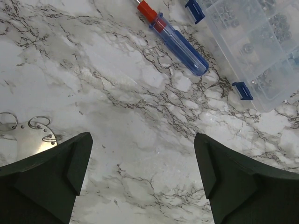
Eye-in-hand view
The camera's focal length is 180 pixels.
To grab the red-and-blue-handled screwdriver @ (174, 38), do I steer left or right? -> right
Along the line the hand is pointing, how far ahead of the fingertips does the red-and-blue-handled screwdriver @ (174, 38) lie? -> 14.2 centimetres
